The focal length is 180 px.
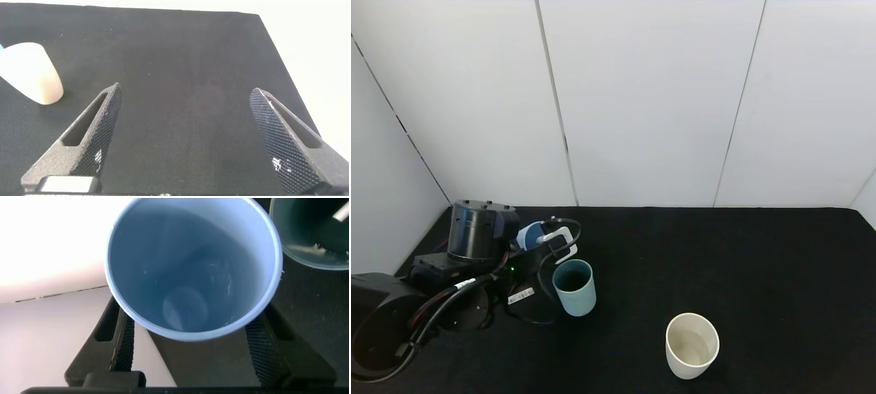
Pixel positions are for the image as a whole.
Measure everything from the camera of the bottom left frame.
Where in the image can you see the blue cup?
(191, 268)

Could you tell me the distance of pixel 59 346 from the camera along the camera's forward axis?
1.456 feet

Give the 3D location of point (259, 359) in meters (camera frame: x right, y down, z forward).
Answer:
(0.046, 0.033, 0.091)

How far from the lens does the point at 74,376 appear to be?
0.220 feet

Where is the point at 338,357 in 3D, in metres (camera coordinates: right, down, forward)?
(0.171, 0.063, 0.178)

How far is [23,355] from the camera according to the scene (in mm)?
410

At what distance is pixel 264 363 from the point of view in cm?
8.6

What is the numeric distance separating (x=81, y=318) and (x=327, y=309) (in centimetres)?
53.4

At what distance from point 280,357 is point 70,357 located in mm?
486

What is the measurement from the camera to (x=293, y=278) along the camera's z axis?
0.649 feet

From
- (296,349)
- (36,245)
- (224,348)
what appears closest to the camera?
(296,349)

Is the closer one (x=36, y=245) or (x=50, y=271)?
(x=36, y=245)

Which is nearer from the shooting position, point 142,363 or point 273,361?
point 273,361

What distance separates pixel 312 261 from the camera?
11.0cm

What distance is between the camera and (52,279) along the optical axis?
48.9cm

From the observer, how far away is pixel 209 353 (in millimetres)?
330

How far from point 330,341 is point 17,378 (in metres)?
0.55

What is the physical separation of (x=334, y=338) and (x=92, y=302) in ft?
1.82
